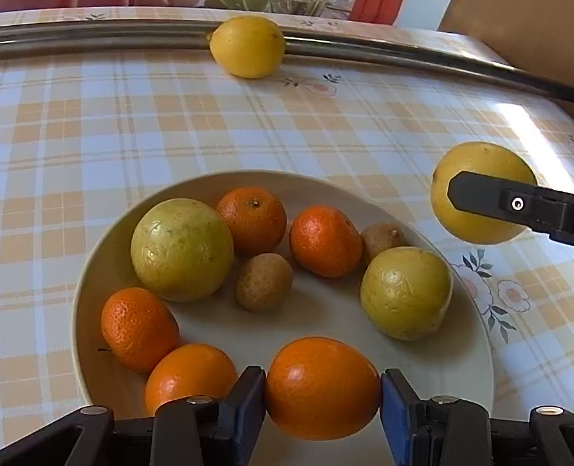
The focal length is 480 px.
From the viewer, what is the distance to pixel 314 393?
0.442ft

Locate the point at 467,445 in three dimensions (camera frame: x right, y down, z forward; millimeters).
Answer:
(34, 40, 80)

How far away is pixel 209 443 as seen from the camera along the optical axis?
0.097 meters

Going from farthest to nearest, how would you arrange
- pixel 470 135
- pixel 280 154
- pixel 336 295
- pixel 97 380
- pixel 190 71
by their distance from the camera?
pixel 470 135 > pixel 190 71 > pixel 280 154 > pixel 336 295 > pixel 97 380

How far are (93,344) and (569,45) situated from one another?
0.811 metres

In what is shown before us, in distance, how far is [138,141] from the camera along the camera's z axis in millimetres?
311

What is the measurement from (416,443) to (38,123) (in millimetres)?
313

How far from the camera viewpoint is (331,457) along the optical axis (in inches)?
7.47

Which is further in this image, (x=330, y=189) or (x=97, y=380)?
(x=330, y=189)

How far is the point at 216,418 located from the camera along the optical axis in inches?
4.14

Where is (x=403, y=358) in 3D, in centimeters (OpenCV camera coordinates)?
(5.9, 6.4, 23.6)

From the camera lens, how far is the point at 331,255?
24.1 cm

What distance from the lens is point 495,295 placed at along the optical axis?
0.954 feet

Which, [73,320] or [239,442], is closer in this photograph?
[239,442]

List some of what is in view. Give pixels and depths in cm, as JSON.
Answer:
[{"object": "checked tablecloth", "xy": [8, 215], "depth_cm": 24.1}, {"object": "long metal pole", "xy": [72, 45], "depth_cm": 36.6}, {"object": "cream plate", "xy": [458, 383], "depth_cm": 22.1}, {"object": "orange", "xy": [323, 387], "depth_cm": 13.5}]

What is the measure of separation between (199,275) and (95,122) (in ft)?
0.570

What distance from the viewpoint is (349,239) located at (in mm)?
246

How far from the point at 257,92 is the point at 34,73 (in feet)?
0.622
